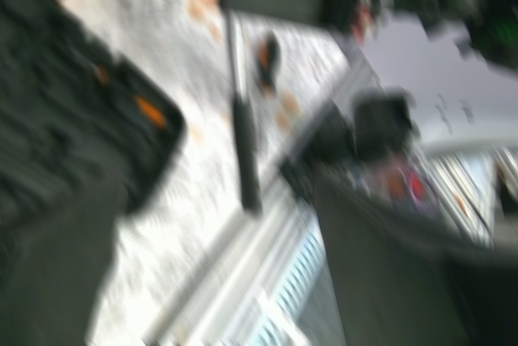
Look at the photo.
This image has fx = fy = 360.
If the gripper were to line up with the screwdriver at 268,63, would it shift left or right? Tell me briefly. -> Right for the screwdriver at 268,63.
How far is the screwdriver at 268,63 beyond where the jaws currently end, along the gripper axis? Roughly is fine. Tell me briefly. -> Close to 335 millimeters.
